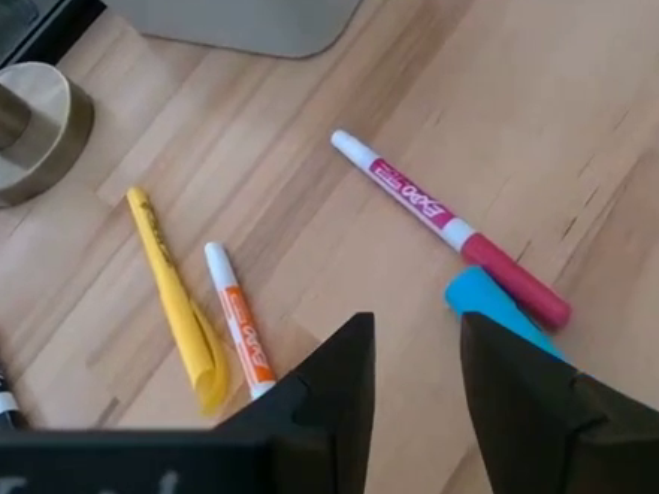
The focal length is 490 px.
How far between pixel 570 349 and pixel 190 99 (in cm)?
25.3

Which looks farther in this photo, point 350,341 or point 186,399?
point 186,399

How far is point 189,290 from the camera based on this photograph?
24.3 cm

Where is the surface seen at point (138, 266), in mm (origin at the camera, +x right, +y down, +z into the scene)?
(-99, 10, 263)

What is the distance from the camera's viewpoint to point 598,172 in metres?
0.187

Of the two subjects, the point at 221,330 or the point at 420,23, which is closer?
the point at 221,330

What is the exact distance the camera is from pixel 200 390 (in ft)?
0.685

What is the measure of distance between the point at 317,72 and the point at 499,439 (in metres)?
0.234

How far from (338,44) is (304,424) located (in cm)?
25.4

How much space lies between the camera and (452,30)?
0.246 m

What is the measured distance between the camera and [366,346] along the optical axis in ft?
0.286

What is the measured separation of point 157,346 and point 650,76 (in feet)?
0.830

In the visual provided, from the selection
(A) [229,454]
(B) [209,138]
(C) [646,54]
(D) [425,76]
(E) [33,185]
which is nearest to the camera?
(A) [229,454]

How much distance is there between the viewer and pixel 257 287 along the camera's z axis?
229 millimetres

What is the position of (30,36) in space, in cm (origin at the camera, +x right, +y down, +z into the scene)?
(-21.8, -15.4, 37.7)

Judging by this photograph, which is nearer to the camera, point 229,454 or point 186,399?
point 229,454

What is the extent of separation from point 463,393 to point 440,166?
0.329 ft

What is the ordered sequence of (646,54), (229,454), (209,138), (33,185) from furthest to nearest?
(33,185) → (209,138) → (646,54) → (229,454)

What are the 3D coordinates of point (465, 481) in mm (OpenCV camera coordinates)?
(47, 82, 163)

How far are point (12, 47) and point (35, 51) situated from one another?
0.067 feet

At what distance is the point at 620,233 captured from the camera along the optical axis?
17.4 centimetres

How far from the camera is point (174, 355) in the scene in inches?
9.11

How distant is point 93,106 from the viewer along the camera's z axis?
33.8 cm
